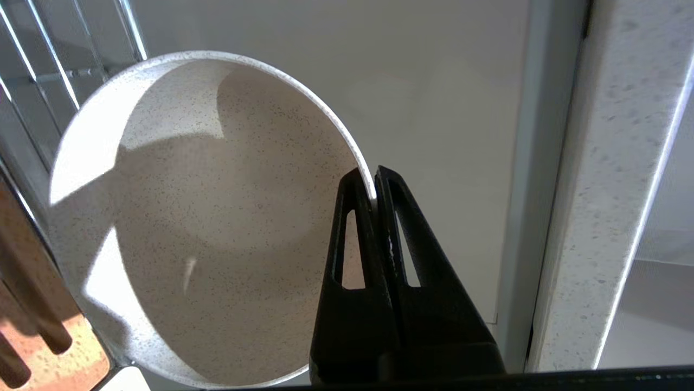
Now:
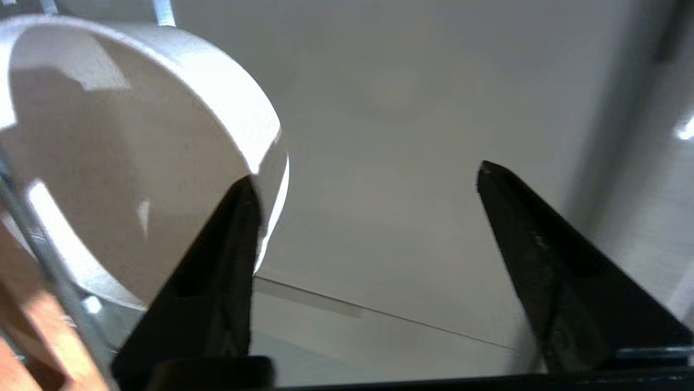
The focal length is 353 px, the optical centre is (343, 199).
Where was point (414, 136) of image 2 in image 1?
[366, 126]
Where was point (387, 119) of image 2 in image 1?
[341, 114]
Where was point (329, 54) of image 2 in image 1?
[286, 63]
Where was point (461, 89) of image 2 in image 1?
[398, 80]
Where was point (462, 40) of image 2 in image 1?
[391, 37]
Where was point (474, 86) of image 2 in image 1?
[408, 75]
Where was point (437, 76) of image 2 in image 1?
[376, 70]
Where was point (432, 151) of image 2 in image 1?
[384, 137]
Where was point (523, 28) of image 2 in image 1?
[437, 21]
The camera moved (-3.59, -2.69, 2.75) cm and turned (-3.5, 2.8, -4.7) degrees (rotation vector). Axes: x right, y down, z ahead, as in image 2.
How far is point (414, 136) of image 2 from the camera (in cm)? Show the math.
Match in image 1: (366, 126)
Lens distortion: small
With the camera's turn undone = (366, 126) rotated by (3.5, -2.8, 4.7) degrees = (356, 105)
Shift in x = 356 - 414 = -58 px
Pixels from centre = 356 - 343 = 13 px
Depth = (focal length * move right - pixels from centre * move ahead) / shift = (353 * (-3.59) - 13 * 2.75) / (-58) = (-1267.27 - 35.75) / (-58) = -1303.02 / (-58) = 22.5 cm
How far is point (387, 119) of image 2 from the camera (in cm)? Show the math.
Match in image 1: (341, 114)
Lens distortion: small
With the camera's turn undone = (341, 114) rotated by (3.5, -2.8, 4.7) degrees = (332, 90)
Shift in x = 332 - 387 = -55 px
Pixels from centre = 332 - 343 = -11 px
Depth = (focal length * move right - pixels from centre * move ahead) / shift = (353 * (-3.59) - (-11) * 2.75) / (-55) = (-1267.27 - (-30.25)) / (-55) = -1237.02 / (-55) = 22.5 cm
